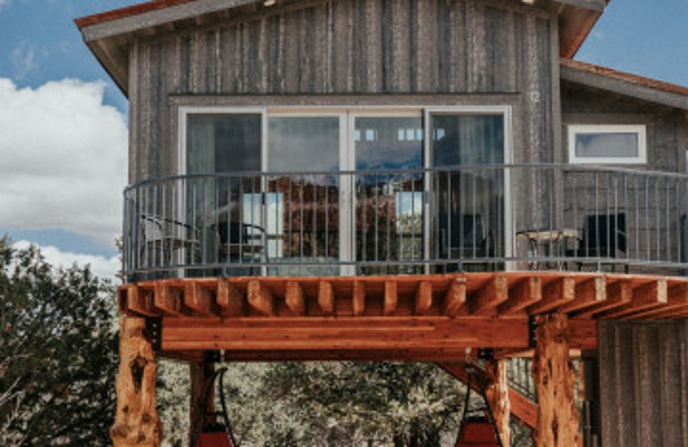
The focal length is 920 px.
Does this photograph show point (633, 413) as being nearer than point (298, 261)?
No

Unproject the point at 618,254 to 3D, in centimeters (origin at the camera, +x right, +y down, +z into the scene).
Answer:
(321, 36, 1064)

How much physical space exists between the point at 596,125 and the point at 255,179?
4590mm

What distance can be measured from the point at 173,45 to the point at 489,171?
13.3ft

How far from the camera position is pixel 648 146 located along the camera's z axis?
1187 centimetres

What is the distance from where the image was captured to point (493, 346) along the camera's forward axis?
1067 cm

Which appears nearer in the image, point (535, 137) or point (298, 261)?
point (298, 261)

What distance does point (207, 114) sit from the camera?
11125 millimetres

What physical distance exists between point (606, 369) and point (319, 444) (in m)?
11.6

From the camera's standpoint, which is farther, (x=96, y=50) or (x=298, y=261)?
(x=96, y=50)

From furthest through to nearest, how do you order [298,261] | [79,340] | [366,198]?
[79,340] → [366,198] → [298,261]

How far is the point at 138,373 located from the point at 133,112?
3.10 meters

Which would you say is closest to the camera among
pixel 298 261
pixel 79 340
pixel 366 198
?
pixel 298 261

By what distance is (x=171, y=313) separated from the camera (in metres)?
9.96

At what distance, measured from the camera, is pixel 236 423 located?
801 inches

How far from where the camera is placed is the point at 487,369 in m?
13.0

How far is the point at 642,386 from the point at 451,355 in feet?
8.39

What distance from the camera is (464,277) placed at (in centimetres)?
903

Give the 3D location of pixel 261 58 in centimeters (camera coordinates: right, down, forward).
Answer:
(-98, -197, 1118)

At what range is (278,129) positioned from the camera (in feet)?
36.4

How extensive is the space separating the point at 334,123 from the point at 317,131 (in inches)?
8.9

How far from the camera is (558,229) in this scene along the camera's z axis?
33.3 feet

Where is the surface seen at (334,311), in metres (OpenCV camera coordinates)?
(-0.09, 0.93, 9.68)
